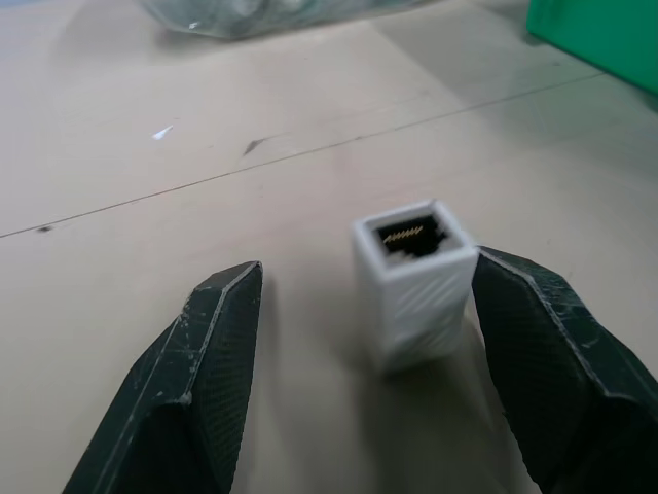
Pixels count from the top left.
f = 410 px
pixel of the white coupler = 413,281
